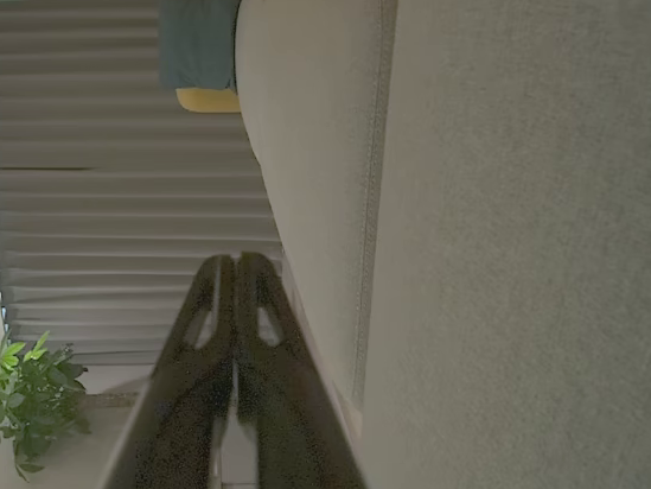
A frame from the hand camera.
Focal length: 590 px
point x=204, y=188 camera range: 3.93 m.
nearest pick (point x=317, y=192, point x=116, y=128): Point x=317, y=192.
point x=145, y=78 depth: 3.61 m.
